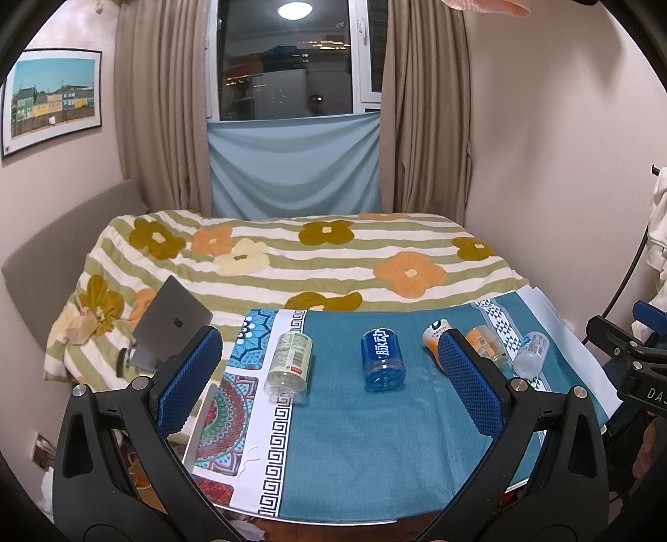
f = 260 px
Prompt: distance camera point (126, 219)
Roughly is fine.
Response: Around 95 cm

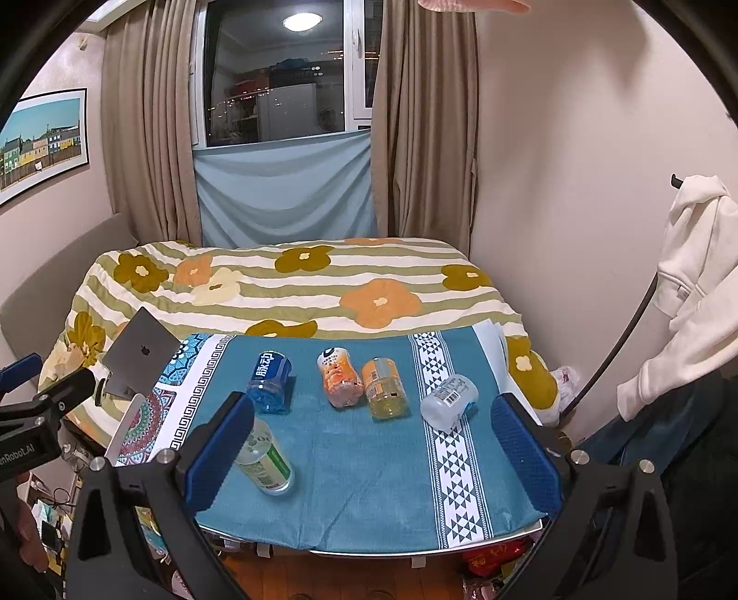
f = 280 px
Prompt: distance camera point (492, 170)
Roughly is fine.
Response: Around 116 cm

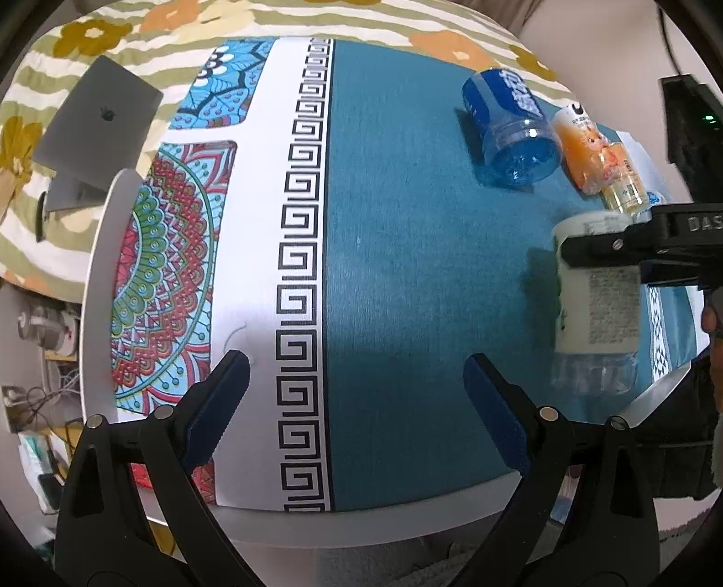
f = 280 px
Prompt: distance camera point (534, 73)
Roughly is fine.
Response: Around 56 cm

